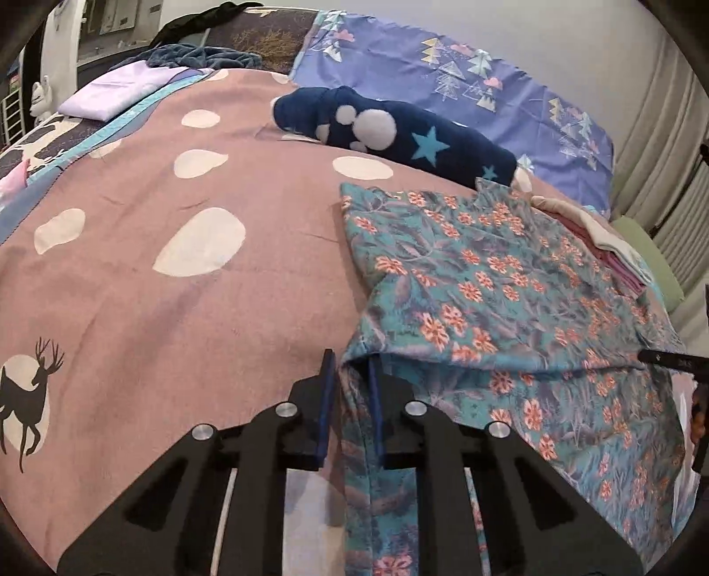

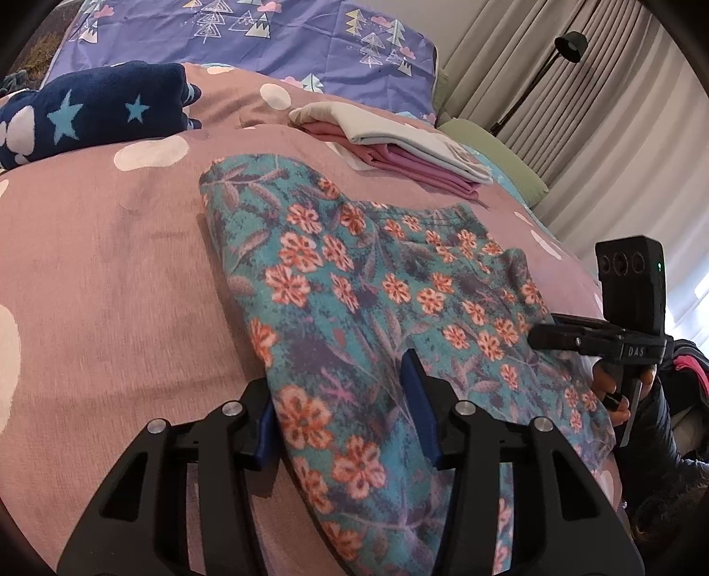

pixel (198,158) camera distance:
16.1 cm
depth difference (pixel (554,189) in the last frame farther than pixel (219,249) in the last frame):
75.1 cm
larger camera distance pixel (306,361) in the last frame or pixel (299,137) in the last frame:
Pixel (299,137) in the last frame
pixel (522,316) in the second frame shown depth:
16.8 cm
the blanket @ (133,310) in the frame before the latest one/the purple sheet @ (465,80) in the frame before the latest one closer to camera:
The blanket
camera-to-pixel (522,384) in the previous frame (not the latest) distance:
13.4 cm
